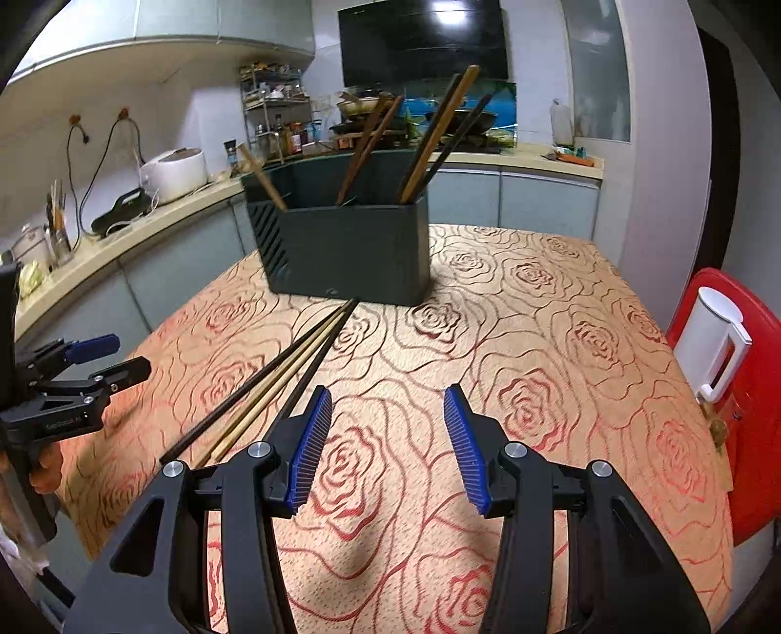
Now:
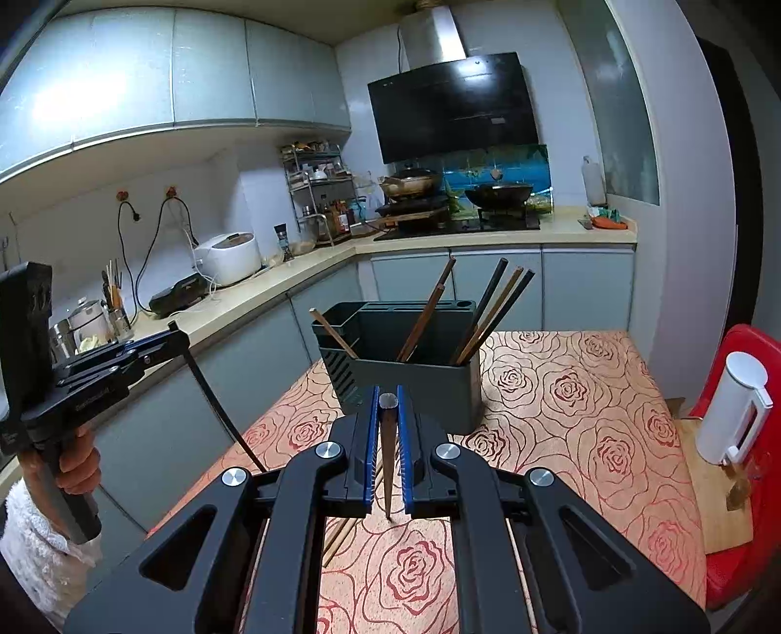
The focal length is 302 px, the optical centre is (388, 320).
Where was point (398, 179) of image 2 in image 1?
[356, 98]
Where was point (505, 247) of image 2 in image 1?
[461, 165]
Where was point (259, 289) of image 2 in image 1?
[201, 196]
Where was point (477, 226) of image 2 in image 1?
hidden
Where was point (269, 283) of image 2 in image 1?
[212, 191]
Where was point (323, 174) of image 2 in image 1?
[280, 95]
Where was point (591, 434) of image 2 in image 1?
[565, 317]
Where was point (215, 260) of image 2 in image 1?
[161, 174]
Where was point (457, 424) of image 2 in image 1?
[401, 289]
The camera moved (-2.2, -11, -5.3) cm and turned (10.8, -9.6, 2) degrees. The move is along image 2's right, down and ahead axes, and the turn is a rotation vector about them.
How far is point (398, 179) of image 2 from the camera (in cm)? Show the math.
In image 1: (356, 98)
Lens distortion: too large to triangulate
Depth ≈ 127.6 cm
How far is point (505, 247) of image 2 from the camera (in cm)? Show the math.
In image 1: (461, 165)
Lens distortion: too large to triangulate
Depth ≈ 105.0 cm
